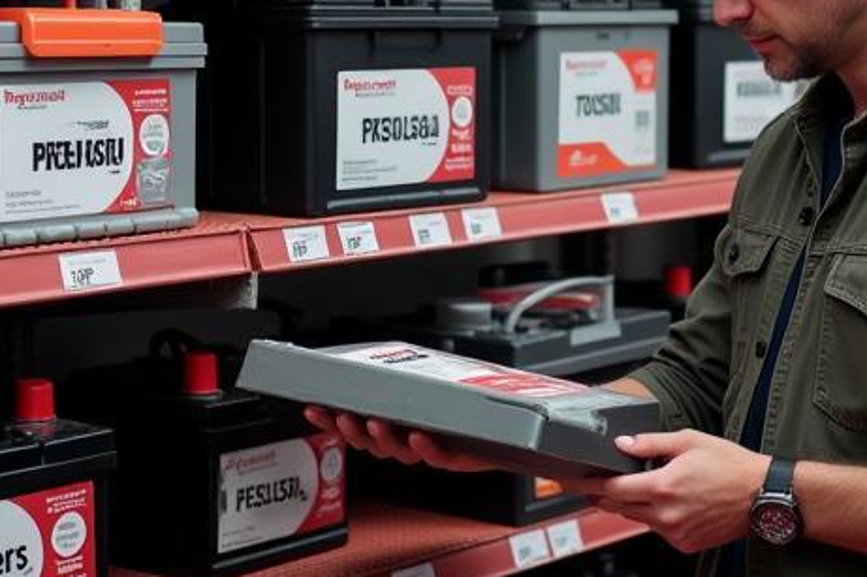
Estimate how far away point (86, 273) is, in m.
2.219
